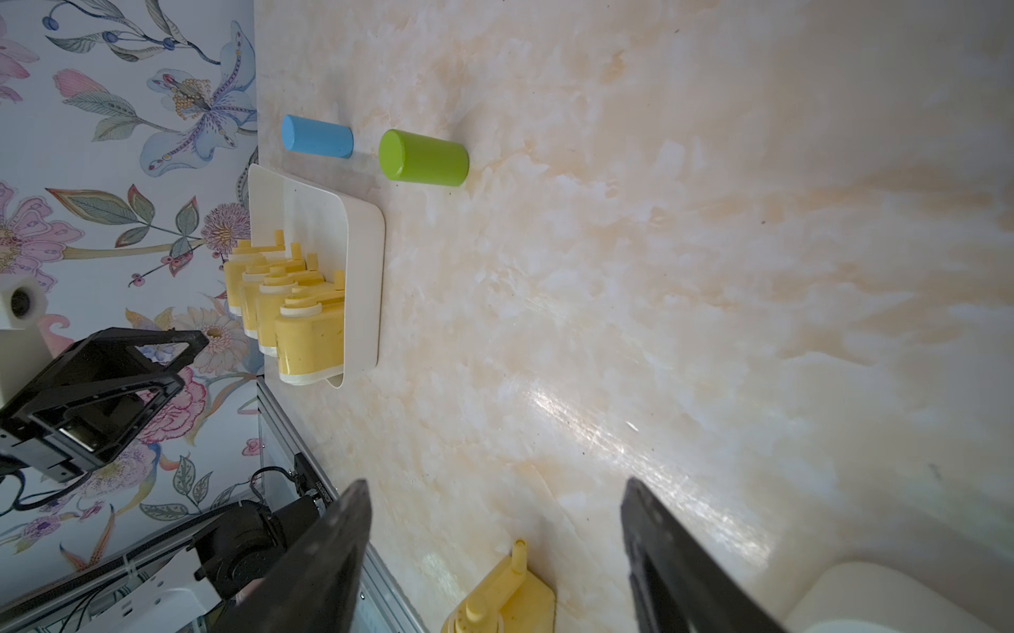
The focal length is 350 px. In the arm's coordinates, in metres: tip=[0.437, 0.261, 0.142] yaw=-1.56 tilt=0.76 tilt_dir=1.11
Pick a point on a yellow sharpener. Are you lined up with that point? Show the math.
Yellow sharpener: at (512, 603)
Spot straight below the gripper: (651, 378)
Error right in the image ≈ -0.072 m
Error up in the image ≈ -0.159 m
Image right, in the arm's axes = (cos(yaw), sin(yaw)) = (cos(-1.56), sin(-1.56)) = (0.011, -1.000)
Image up, in the arm's axes = (-sin(yaw), cos(yaw)) = (1.000, 0.011)
Move = error right · image right + error up · image up = -0.072 · (0.011, -1.000) + (-0.159) · (1.000, 0.011) = (-0.160, 0.070) m
New position = tip + move = (0.437, 0.261) + (-0.160, 0.070) = (0.277, 0.331) m
Distance to move = √((-0.160)² + 0.070²) = 0.175 m
Lined up (within 0.02 m)? 0.175 ≥ 0.02, so no
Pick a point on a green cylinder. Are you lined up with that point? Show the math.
Green cylinder: at (417, 159)
Spot straight below the gripper: (651, 378)
Error right in the image ≈ -0.137 m
Error up in the image ≈ 0.116 m
Image right, in the arm's axes = (cos(yaw), sin(yaw)) = (cos(-1.56), sin(-1.56)) = (0.011, -1.000)
Image up, in the arm's axes = (-sin(yaw), cos(yaw)) = (1.000, 0.011)
Move = error right · image right + error up · image up = -0.137 · (0.011, -1.000) + 0.116 · (1.000, 0.011) = (0.114, 0.138) m
New position = tip + move = (0.437, 0.261) + (0.114, 0.138) = (0.551, 0.399) m
Distance to move = √(0.114² + 0.138²) = 0.179 m
Lined up (within 0.02 m)? 0.179 ≥ 0.02, so no
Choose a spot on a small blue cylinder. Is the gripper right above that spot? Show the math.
Small blue cylinder: at (311, 137)
Spot straight below the gripper: (651, 378)
Error right in the image ≈ -0.300 m
Error up in the image ≈ 0.159 m
Image right, in the arm's axes = (cos(yaw), sin(yaw)) = (cos(-1.56), sin(-1.56)) = (0.011, -1.000)
Image up, in the arm's axes = (-sin(yaw), cos(yaw)) = (1.000, 0.011)
Move = error right · image right + error up · image up = -0.300 · (0.011, -1.000) + 0.159 · (1.000, 0.011) = (0.156, 0.302) m
New position = tip + move = (0.437, 0.261) + (0.156, 0.302) = (0.593, 0.563) m
Distance to move = √(0.156² + 0.302²) = 0.340 m
Lined up (within 0.02 m)? 0.340 ≥ 0.02, so no
